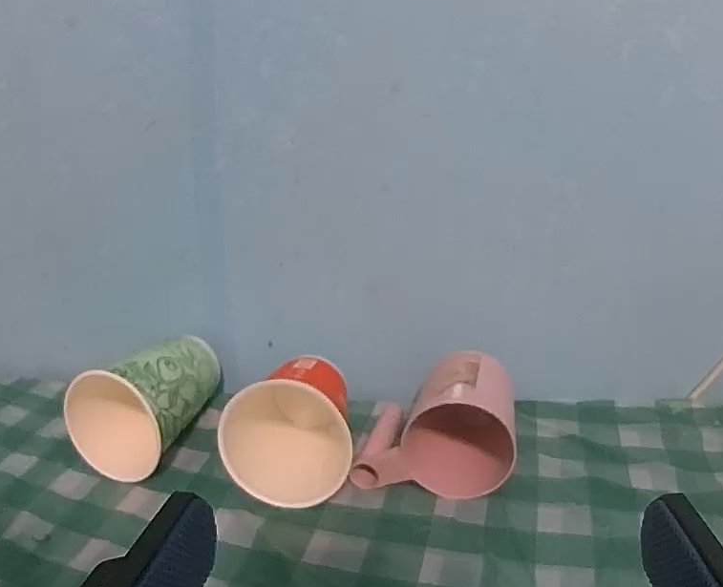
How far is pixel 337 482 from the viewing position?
362 mm

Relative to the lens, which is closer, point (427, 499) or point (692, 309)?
point (427, 499)

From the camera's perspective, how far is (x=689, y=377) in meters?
0.457

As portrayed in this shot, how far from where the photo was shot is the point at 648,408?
0.461 meters

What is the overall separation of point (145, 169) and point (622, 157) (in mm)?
390

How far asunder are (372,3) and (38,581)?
1.495 ft

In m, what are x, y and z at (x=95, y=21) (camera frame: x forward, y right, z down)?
(0.443, -0.239, -0.241)

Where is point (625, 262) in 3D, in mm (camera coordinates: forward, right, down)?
(438, 209, -28)

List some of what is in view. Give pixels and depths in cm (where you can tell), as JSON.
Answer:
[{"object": "handle", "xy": [376, 460], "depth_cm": 37.7}, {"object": "green paper cup", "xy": [137, 406]}, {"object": "red paper cup", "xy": [289, 429], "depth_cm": 38.9}]

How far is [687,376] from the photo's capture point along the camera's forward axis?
1.497 ft

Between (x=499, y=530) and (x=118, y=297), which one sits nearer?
(x=499, y=530)

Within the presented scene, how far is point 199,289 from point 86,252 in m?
0.123

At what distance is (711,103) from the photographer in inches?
15.14

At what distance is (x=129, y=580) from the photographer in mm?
80

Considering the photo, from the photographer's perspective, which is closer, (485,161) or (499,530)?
(499,530)

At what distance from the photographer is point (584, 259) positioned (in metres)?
0.443

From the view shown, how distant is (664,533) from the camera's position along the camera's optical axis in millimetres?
91

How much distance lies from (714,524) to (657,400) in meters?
0.170
